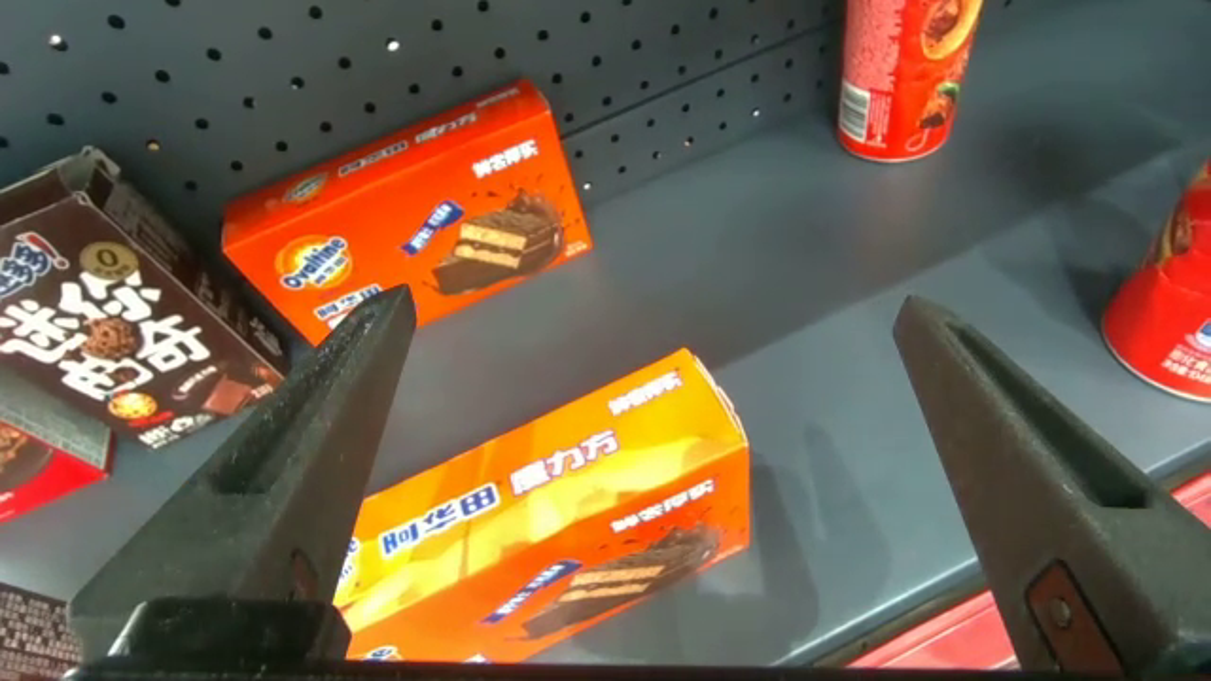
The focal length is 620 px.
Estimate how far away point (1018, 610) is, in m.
0.087
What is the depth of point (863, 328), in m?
0.318
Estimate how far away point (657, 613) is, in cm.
25.3
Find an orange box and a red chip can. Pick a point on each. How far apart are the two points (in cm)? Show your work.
Orange box: pixel (439, 210), depth ≈ 33.2 cm
Red chip can: pixel (911, 36), depth ≈ 32.1 cm
Gap in the image plane ≈ 26.2 cm
Depth gap = 33.2 - 32.1 = 1.1 cm
Distance = √(gap in the image plane² + depth gap²) = √(26.2² + 1.1²) = 26.2 cm
